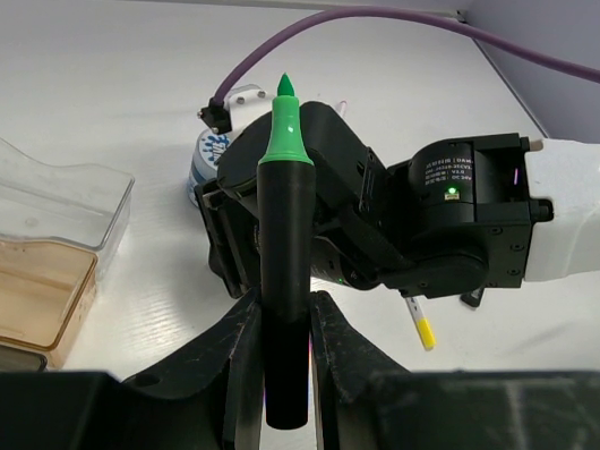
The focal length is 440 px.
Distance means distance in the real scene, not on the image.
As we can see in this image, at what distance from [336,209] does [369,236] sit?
0.023 m

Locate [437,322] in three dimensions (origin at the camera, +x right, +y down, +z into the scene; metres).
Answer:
(0.155, 0.110, 0.490)

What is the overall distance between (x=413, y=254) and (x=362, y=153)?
6.4 centimetres

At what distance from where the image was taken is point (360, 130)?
0.614 metres

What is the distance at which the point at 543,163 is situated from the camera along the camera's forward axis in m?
0.223

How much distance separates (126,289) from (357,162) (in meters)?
0.261

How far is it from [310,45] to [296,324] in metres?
0.630

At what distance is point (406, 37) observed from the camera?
78.1cm

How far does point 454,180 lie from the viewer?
231 millimetres

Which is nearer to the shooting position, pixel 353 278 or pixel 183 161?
pixel 353 278

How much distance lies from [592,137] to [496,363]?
495 millimetres

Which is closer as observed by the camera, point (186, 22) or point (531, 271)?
point (531, 271)

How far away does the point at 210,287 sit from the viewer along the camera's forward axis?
42.4 cm

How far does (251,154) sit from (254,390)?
0.168 metres

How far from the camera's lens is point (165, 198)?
46.0 centimetres

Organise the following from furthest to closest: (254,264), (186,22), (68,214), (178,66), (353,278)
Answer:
(186,22) → (178,66) → (68,214) → (254,264) → (353,278)

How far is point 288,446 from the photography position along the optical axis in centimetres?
36.7

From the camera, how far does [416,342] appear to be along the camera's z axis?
467 millimetres

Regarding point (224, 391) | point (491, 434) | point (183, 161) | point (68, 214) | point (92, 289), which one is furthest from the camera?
point (183, 161)

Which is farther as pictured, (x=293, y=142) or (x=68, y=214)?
(x=68, y=214)

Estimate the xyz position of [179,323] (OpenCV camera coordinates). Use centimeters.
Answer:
(-10.9, 8.9, 39.7)

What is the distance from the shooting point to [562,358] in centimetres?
52.0

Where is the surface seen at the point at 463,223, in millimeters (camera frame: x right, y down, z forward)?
(79, 0, 214)
